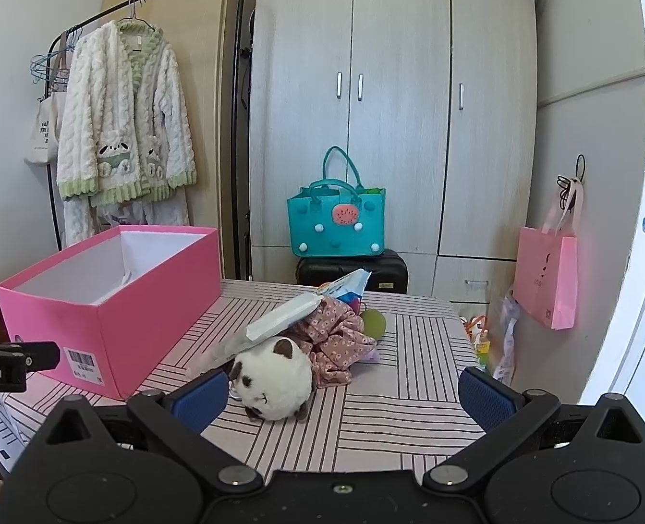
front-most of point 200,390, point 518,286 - point 200,390
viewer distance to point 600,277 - 69.2 centimetres
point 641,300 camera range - 58.7 centimetres
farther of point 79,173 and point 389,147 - point 389,147
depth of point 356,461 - 25.5 centimetres
